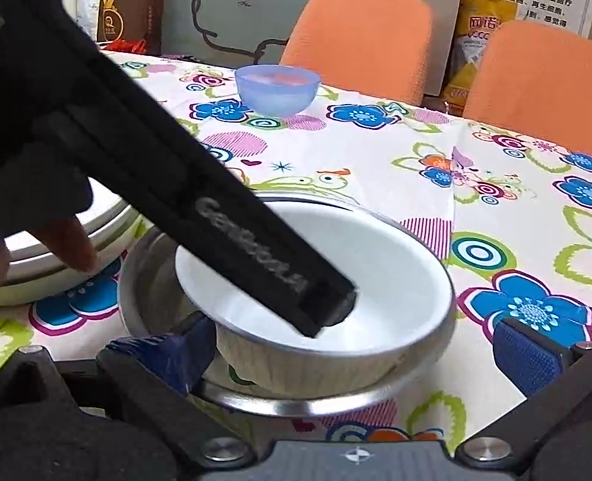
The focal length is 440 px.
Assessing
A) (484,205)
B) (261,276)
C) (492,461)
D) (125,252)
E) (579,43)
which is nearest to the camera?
(492,461)

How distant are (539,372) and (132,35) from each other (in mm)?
1894

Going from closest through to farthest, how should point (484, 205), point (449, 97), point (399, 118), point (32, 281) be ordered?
point (32, 281)
point (484, 205)
point (399, 118)
point (449, 97)

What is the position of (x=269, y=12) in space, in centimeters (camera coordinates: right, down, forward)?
(-12.1, -85.9, 155.4)

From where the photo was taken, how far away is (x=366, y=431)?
0.177m

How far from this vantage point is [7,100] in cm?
8.4

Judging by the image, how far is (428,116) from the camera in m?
0.551

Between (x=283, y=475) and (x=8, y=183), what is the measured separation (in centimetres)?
10.7

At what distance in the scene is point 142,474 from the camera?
0.052 meters

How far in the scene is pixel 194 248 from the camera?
9.8 centimetres

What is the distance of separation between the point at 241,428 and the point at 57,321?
0.117 m

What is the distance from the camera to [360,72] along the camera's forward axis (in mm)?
971

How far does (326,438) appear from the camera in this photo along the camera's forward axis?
17.4cm

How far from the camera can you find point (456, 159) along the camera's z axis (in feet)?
1.424

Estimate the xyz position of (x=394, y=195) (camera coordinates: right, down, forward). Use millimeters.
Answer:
(80, -36, 359)

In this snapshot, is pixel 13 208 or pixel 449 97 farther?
pixel 449 97

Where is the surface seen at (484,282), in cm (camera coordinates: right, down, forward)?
(11.8, 2.8, 26.8)

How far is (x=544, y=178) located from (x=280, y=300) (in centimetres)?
41.6

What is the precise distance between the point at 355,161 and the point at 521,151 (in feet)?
0.752

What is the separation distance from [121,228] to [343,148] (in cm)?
24.9

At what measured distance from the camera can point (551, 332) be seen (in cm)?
22.9

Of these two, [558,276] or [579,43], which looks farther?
[579,43]

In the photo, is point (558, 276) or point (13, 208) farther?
point (558, 276)
